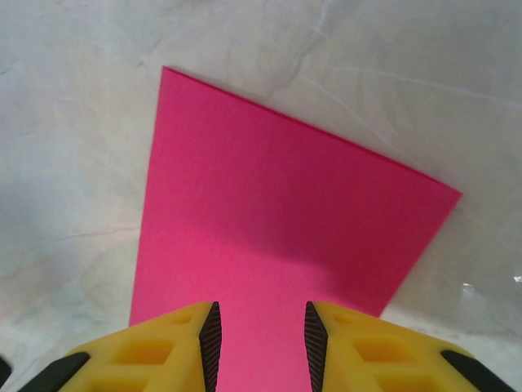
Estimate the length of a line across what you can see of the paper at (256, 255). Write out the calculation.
Physical size: about 9.5 cm
Edge pixels: (144, 209), (383, 307)
Apparent size = sqrt((383 - 144)^2 + (307 - 209)^2) = 258 px
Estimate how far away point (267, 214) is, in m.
0.11
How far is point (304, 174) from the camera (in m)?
0.10
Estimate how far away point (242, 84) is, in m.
0.10
